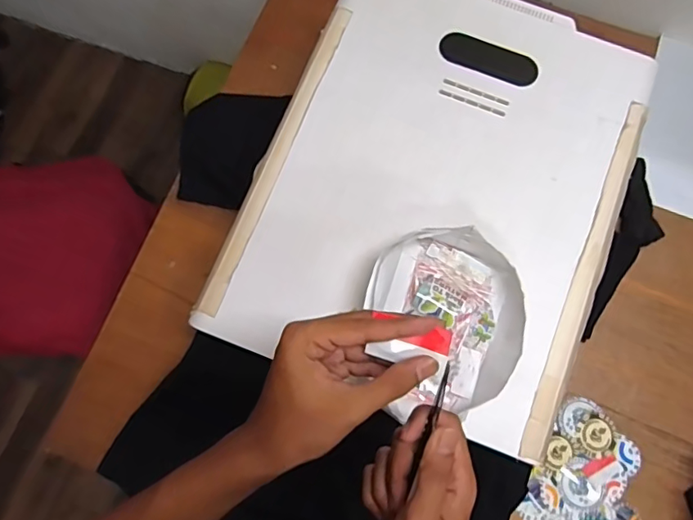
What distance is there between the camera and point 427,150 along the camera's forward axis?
59.4cm

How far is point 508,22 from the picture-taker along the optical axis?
2.068 feet

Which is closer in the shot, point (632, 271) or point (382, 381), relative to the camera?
point (382, 381)

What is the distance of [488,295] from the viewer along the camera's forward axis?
1.820 ft

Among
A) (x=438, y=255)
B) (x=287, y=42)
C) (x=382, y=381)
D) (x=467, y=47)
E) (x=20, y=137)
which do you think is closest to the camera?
(x=382, y=381)

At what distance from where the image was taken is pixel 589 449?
0.672 meters

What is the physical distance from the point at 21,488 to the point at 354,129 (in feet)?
4.594

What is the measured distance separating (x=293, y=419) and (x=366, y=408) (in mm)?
48

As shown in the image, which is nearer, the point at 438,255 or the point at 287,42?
the point at 438,255

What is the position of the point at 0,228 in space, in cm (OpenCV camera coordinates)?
(-64.5, -5.8, 100.4)

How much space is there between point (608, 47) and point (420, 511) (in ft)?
1.878

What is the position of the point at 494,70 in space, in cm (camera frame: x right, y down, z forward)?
(18.0, -23.0, 62.1)

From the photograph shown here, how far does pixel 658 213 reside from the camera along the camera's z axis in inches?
29.25

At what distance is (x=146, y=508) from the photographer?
1.135ft

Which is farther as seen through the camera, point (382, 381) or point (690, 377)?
point (690, 377)

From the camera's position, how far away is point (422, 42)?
2.063 ft

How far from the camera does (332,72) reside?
0.619 m

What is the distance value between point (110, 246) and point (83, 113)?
86.4cm

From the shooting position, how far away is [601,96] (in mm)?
604

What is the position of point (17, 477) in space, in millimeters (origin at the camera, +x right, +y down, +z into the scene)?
(-863, 573, 1416)

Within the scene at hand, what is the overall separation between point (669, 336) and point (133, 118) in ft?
5.361

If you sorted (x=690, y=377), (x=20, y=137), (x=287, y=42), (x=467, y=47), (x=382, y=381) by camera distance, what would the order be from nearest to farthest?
(x=382, y=381), (x=467, y=47), (x=690, y=377), (x=287, y=42), (x=20, y=137)

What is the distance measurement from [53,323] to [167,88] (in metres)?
0.966
